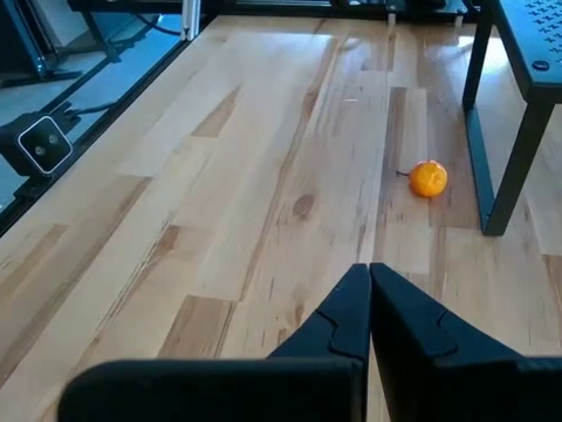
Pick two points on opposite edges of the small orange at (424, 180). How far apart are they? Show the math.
Actual size ~ 3.4 cm
Edge pixels: (409, 187), (446, 171)
Size in the image = sqrt((446 - 409)**2 + (187 - 171)**2) = 40 px
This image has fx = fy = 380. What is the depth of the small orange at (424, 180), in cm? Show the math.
Distance from the camera = focal length * actual size / size in the image = 380 * 3.4 / 40 = 32.3 cm
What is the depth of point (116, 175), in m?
0.372
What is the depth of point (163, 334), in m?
0.256
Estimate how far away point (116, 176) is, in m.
0.372
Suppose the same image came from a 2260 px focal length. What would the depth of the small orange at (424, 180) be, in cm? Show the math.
Distance from the camera = focal length * actual size / size in the image = 2260 * 3.4 / 40 = 192.1 cm
